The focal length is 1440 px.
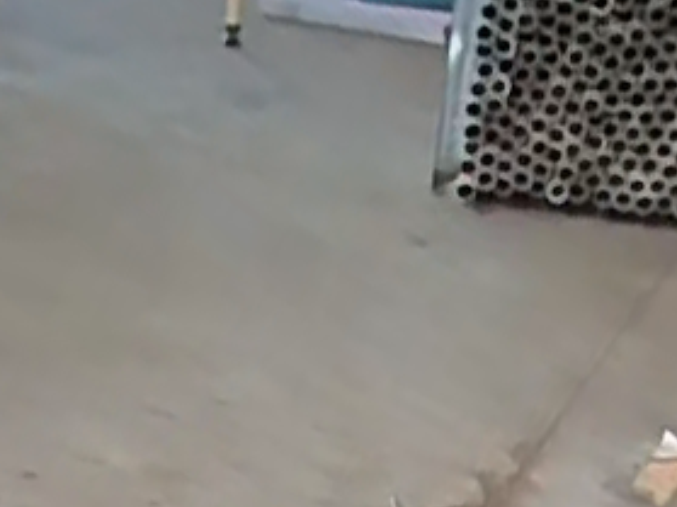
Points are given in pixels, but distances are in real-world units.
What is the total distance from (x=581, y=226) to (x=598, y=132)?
0.139 metres

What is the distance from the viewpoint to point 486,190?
1.943m

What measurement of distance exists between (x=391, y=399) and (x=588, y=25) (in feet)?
2.062

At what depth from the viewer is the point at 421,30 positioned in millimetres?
2604

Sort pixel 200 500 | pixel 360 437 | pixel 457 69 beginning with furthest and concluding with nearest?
pixel 457 69
pixel 360 437
pixel 200 500

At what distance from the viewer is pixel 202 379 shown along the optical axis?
1.451 meters

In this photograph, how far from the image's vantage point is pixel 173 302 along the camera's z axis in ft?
5.257

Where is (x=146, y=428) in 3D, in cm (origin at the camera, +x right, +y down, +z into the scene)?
(-18.1, 16.5, 135.8)

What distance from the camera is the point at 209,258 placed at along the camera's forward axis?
5.479ft

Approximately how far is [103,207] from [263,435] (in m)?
0.536

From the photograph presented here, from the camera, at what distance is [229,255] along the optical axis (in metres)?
1.689

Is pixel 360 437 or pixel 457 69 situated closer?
pixel 360 437

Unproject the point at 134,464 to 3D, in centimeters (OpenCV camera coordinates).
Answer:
(-18.5, 19.1, 130.3)

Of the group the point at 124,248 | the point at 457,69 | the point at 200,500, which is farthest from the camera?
the point at 457,69

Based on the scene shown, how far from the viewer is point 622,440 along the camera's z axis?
1408mm

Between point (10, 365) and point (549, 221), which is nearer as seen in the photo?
point (10, 365)

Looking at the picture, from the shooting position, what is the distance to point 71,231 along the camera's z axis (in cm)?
171.4

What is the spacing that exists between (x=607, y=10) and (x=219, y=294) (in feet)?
2.052

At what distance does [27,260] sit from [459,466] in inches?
22.76

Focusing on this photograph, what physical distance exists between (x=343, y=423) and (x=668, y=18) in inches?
29.72

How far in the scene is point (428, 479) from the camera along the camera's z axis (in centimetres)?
134.0

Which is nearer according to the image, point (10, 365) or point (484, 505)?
point (484, 505)

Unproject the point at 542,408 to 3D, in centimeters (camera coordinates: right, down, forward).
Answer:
(21.0, 16.0, 148.6)
